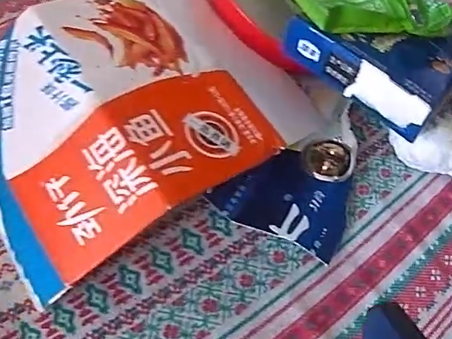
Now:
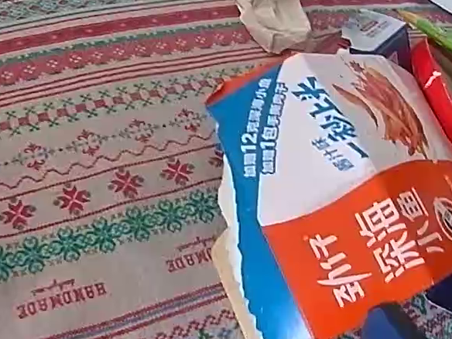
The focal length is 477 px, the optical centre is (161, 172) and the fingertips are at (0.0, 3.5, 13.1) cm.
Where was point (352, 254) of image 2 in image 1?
[85, 191]
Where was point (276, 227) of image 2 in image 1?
[18, 179]
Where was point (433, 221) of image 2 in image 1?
[180, 140]
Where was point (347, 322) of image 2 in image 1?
[91, 258]
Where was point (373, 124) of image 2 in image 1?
[107, 55]
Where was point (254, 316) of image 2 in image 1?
[20, 265]
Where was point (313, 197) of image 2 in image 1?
[45, 143]
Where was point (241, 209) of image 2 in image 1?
out of view
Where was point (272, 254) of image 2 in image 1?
[18, 204]
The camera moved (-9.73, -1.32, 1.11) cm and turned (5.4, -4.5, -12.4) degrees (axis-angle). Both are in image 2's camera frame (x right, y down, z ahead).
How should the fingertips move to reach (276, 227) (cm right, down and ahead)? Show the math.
In image 1: (18, 179)
Lens distortion: small
Without the rotation = (18, 179) rotated by (-5.4, 4.5, 12.4) degrees = (54, 197)
Shift in x = 54 - 276 = -222 px
Pixels from centre = 54 - 161 = -107 px
Depth = (focal length · move right - pixels from centre · move ahead) / shift = (477 · (-9.73) - (-107) · 1.11) / (-222) = (-4641.21 - (-118.77)) / (-222) = -4522.44 / (-222) = 20.4 cm
Right of the camera = (x - centre x) · depth / focal length = (276 - 161) · 20.4 / 477 = 4.9 cm
Down from the camera = (y - centre y) · depth / focal length = (227 - 172) · 20.4 / 477 = 2.4 cm
From the fingertips = (right, down, depth) - fingertips = (4.9, 2.4, 20.4) - (0.0, 3.5, 13.1) = (4.9, -1.1, 7.3) cm
Would closing now pinch that exact spot? no
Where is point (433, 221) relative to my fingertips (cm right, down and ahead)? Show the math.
In image 1: (180, 140)
Lens distortion: too large to triangulate
Depth by eye ≈ 18.7 cm
Right of the camera ≈ 12.1 cm
Down from the camera ≈ 2.2 cm
From the fingertips = (right, down, depth) - fingertips = (12.1, 2.2, 18.7) - (0.0, 3.5, 13.1) = (12.1, -1.3, 5.6) cm
Would closing now pinch that exact spot? no
